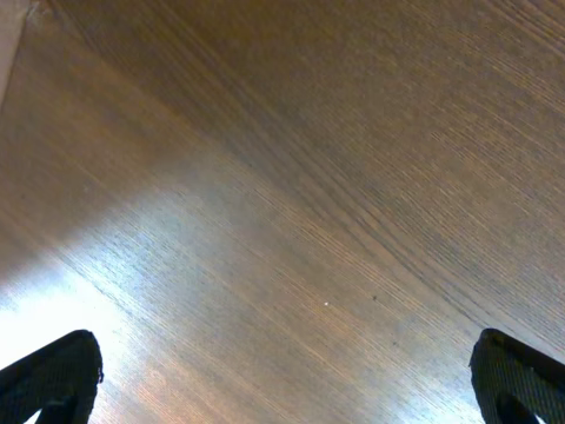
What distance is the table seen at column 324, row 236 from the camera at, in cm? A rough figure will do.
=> 29 cm
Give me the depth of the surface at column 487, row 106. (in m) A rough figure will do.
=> 0.23 m
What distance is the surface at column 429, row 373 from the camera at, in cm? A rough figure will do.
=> 29 cm
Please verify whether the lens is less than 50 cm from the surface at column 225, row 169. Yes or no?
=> yes
